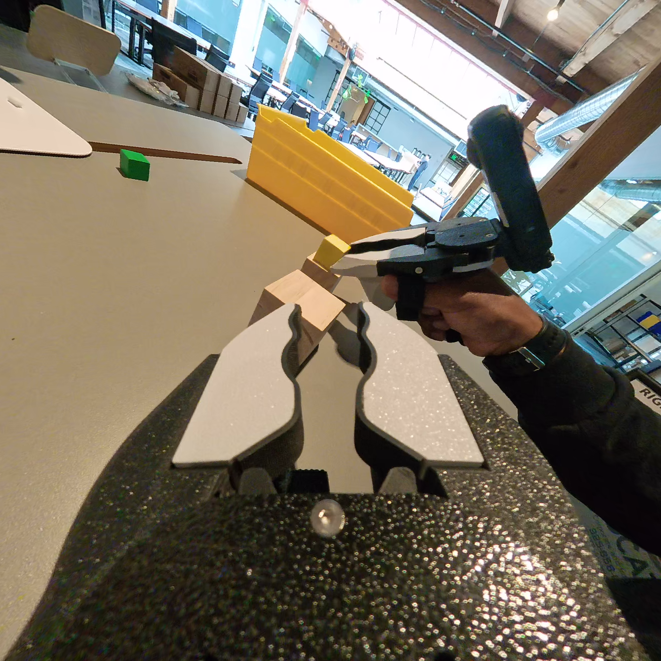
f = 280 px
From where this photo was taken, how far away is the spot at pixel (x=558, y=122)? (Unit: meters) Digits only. 4.10
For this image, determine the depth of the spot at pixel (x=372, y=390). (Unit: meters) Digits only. 0.08
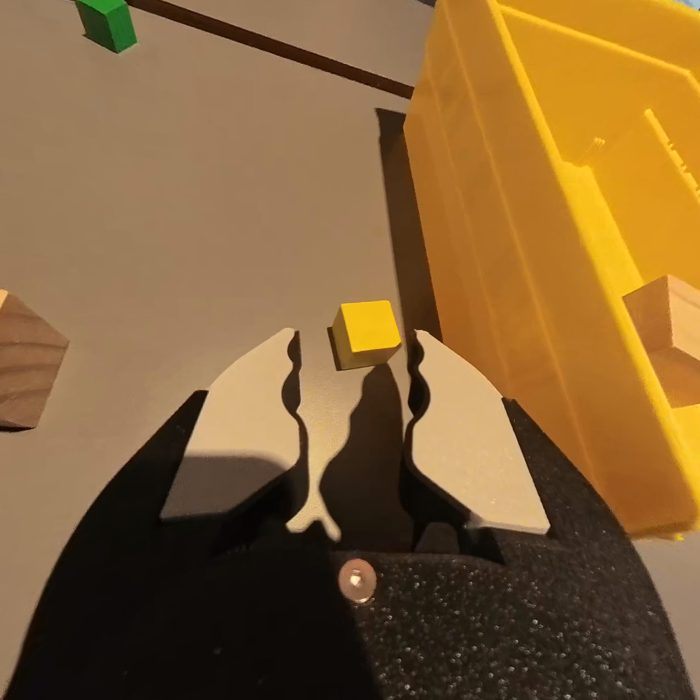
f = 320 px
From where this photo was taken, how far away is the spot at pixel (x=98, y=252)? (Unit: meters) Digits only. 0.16
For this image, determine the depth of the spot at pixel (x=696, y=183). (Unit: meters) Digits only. 0.22
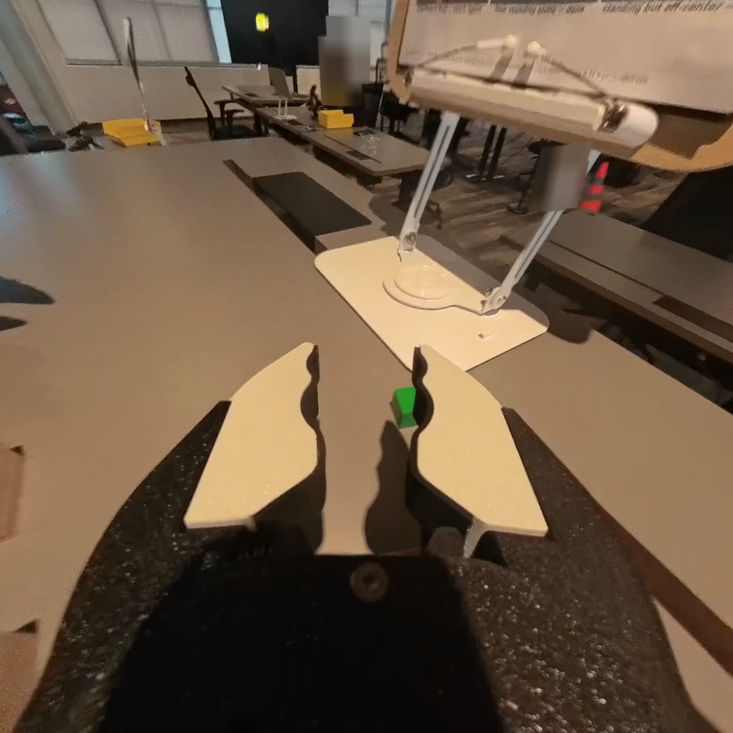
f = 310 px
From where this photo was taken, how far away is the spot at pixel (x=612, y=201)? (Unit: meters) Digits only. 3.98
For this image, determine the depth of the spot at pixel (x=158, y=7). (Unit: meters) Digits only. 4.73
